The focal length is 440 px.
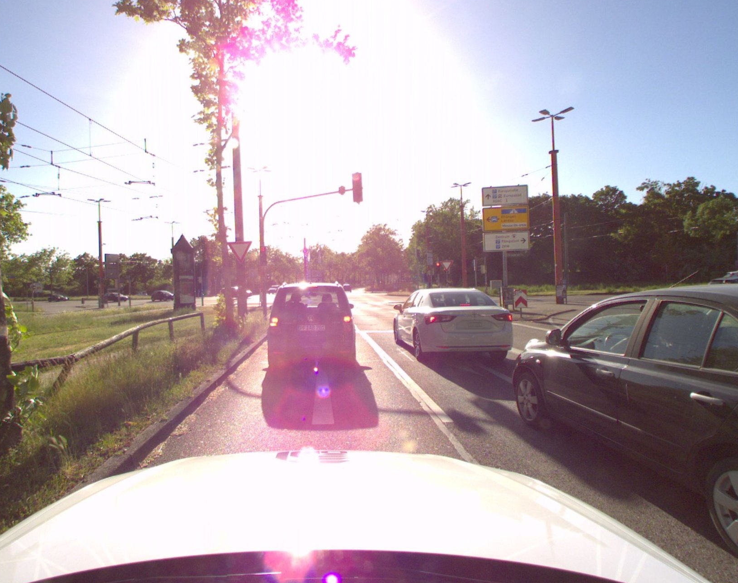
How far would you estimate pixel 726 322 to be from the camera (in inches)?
123

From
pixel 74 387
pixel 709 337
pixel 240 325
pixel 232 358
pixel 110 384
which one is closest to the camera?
pixel 709 337

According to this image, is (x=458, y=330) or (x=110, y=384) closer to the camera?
(x=110, y=384)

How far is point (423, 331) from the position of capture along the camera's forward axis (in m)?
8.84

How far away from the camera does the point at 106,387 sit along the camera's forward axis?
4853mm

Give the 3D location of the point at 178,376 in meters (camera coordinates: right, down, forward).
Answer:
(-2.97, 1.30, 6.42)

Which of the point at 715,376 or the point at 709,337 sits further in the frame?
the point at 709,337

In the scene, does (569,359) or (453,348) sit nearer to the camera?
(569,359)

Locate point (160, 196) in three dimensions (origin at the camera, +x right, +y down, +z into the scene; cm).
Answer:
(-1057, -469, 2064)

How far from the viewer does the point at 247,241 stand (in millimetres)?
14230

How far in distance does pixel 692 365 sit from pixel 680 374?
0.64m

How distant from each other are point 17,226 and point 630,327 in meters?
34.6

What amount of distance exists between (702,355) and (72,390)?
5.75 metres

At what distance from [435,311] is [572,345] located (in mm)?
4249

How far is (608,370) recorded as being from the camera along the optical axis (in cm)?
378

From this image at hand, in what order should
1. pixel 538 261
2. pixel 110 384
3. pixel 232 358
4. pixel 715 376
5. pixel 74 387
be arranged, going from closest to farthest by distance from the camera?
pixel 715 376 → pixel 74 387 → pixel 110 384 → pixel 232 358 → pixel 538 261

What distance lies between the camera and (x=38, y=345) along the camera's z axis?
10974 mm

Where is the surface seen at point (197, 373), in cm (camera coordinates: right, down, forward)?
(-278, 129, 670)

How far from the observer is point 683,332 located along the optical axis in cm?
354

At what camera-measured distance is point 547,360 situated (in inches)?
187

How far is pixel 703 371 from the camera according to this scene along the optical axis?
3.09m

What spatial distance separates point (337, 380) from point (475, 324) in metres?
2.96

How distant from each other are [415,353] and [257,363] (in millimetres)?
3308
